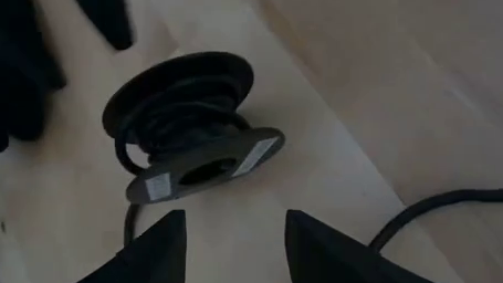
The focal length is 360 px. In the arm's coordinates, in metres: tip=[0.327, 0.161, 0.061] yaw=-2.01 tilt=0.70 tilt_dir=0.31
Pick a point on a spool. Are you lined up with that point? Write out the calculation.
Spool: at (170, 115)
Going straight down, the gripper lands at: (290, 219)
Offset right in the picture ≈ -0.026 m
Offset up in the picture ≈ 0.037 m
Picture right, in the arm's axes = (cos(yaw), sin(yaw)) = (cos(-2.01), sin(-2.01)) = (-0.425, -0.905)
Picture up, in the arm's axes = (-sin(yaw), cos(yaw)) = (0.905, -0.425)
Move = offset right × picture right + offset up × picture up = -0.026 × (-0.425, -0.905) + 0.037 × (0.905, -0.425) = (0.045, 0.008) m
Goal = tip + move = (0.327, 0.161) + (0.045, 0.008) = (0.372, 0.169) m
Length of the move = √(0.045² + 0.008²) = 0.046 m
Lined up (within 0.02 m)? 0.046 ≥ 0.02, so no
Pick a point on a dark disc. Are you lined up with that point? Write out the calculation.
Dark disc: at (207, 77)
Going straight down, the gripper lands at: (290, 219)
Offset right in the picture ≈ -0.015 m
Offset up in the picture ≈ 0.050 m
Picture right, in the arm's axes = (cos(yaw), sin(yaw)) = (cos(-2.01), sin(-2.01)) = (-0.425, -0.905)
Picture up, in the arm's axes = (-sin(yaw), cos(yaw)) = (0.905, -0.425)
Move = offset right × picture right + offset up × picture up = -0.015 × (-0.425, -0.905) + 0.050 × (0.905, -0.425) = (0.052, -0.008) m
Goal = tip + move = (0.327, 0.161) + (0.052, -0.008) = (0.379, 0.153) m
Length of the move = √(0.052² + (-0.008)²) = 0.053 m
Lined up (within 0.02 m)? 0.053 ≥ 0.02, so no
